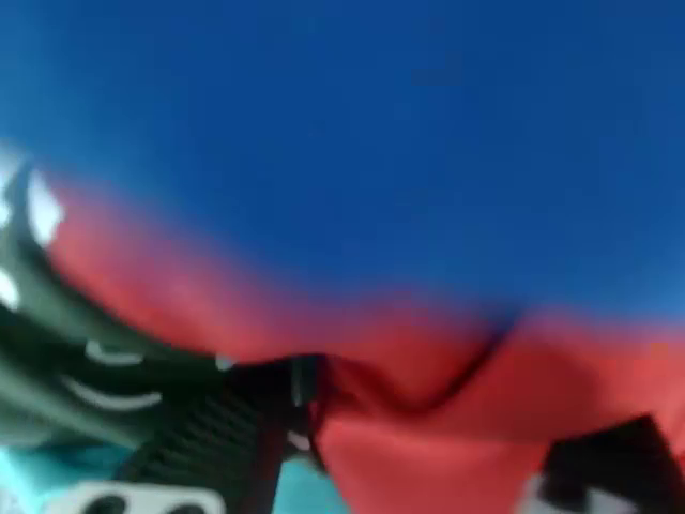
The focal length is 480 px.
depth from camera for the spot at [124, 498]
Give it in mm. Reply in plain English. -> Approximately 72 mm.
